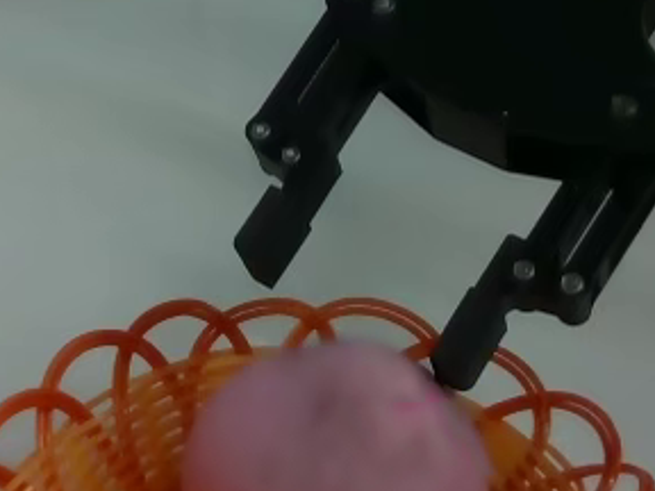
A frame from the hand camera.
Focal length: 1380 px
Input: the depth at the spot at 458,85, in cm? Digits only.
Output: 27.4
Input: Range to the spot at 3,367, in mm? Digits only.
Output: 380
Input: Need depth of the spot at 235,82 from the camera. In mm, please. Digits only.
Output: 669
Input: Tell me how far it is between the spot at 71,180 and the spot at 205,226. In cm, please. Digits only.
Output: 5.5
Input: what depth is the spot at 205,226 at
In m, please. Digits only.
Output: 0.501
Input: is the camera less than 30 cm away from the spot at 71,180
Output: No.
